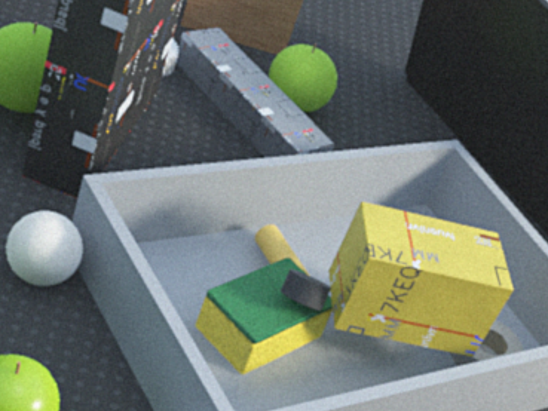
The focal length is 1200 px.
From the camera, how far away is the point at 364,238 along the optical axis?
90.2 centimetres

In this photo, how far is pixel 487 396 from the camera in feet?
3.030

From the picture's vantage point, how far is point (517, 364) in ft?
2.982

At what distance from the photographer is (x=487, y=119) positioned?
1224mm

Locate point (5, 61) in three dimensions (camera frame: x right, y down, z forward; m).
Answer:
(-0.230, -0.123, 1.042)

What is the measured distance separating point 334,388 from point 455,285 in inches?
4.98

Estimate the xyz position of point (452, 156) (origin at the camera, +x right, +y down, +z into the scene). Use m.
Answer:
(0.168, -0.046, 1.124)

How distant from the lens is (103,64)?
940mm

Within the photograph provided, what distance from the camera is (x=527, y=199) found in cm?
120.1

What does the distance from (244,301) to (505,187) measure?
1.361 ft

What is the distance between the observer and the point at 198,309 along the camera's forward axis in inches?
37.74

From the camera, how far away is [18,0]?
1230 mm

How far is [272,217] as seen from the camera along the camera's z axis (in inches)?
41.74

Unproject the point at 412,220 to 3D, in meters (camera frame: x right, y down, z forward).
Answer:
(0.108, 0.012, 0.934)
